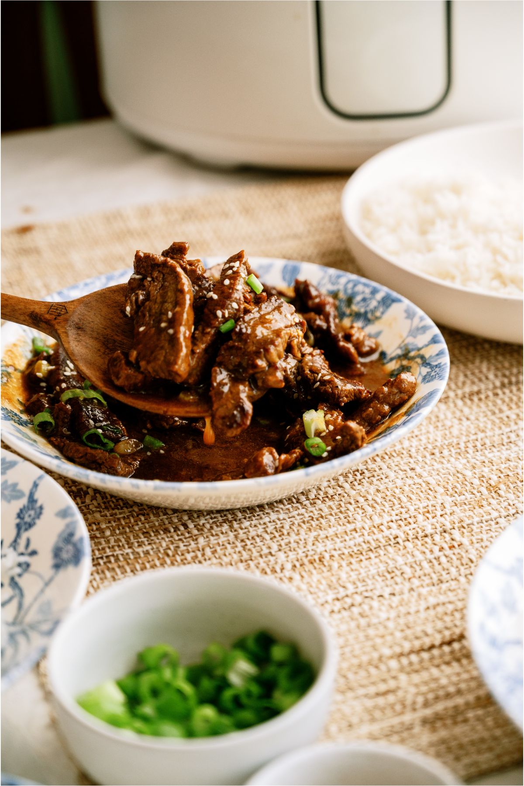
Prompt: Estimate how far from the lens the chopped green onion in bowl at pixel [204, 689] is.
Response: 33.9 centimeters.

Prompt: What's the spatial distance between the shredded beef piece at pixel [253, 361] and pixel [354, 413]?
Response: 5.2 centimeters.

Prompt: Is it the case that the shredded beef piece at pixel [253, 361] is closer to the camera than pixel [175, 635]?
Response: No.

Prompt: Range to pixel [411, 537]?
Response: 42.4 centimeters.

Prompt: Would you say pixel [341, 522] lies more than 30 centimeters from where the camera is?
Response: Yes.

